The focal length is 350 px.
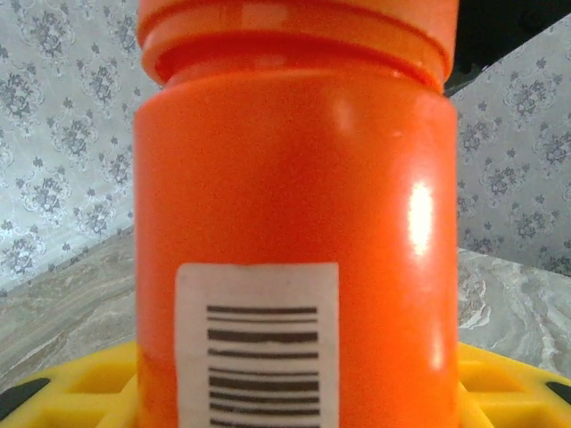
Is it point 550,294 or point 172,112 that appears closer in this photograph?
point 172,112

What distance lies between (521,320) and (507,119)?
0.975ft

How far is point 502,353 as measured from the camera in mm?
376

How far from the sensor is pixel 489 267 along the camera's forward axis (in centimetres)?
51.8

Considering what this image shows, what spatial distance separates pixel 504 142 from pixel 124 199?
61.8 centimetres

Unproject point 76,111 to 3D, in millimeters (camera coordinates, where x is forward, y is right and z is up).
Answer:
(478, -294, 142)

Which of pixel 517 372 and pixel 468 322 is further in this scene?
pixel 468 322

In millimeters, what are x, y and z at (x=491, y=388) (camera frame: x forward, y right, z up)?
(66, 38, -33)

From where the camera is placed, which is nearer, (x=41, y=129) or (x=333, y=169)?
(x=333, y=169)

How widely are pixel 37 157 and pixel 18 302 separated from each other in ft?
0.603

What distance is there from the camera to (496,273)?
50.5 cm

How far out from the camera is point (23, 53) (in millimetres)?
409

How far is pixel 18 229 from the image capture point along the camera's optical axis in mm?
445

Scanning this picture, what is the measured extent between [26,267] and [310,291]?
55.3cm

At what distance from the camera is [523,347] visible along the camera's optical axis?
0.385 m

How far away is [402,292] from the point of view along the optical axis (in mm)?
47

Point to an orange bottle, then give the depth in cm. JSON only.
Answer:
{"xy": [294, 224], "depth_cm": 4.4}

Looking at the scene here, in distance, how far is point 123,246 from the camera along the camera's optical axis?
54.1 centimetres
